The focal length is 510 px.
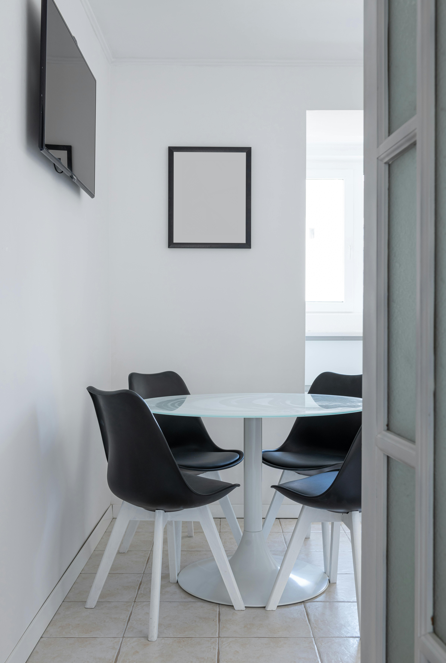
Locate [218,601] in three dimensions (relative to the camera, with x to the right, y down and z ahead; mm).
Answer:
(-18, 1074, 2037)

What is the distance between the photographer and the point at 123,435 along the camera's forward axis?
1.80 metres

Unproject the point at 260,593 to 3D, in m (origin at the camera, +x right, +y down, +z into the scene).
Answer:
(0.15, 1.05, 2.06)

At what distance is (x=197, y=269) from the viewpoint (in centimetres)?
308

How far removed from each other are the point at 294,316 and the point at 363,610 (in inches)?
88.5

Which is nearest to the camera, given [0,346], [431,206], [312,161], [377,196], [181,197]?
[431,206]

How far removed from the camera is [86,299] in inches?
98.0

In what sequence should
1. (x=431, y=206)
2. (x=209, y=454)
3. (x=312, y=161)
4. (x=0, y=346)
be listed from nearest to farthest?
(x=431, y=206)
(x=0, y=346)
(x=209, y=454)
(x=312, y=161)

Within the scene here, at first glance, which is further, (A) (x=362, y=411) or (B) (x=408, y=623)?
(A) (x=362, y=411)

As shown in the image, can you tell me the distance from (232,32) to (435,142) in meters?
2.54

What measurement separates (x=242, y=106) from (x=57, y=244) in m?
1.66

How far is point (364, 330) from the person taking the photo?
3.01 ft

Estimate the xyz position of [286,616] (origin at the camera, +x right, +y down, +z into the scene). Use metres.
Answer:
(0.24, 1.08, 1.95)

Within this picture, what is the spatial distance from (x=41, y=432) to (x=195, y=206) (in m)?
1.73

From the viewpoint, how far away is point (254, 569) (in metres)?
2.17

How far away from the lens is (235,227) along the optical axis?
306 cm

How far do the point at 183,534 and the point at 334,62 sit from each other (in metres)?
2.88

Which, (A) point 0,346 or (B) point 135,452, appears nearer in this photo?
(A) point 0,346

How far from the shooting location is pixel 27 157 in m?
1.68

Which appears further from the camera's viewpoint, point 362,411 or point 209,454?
point 209,454

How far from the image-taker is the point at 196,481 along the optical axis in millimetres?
2027

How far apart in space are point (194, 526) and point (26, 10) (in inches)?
103

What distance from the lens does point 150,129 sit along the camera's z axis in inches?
121
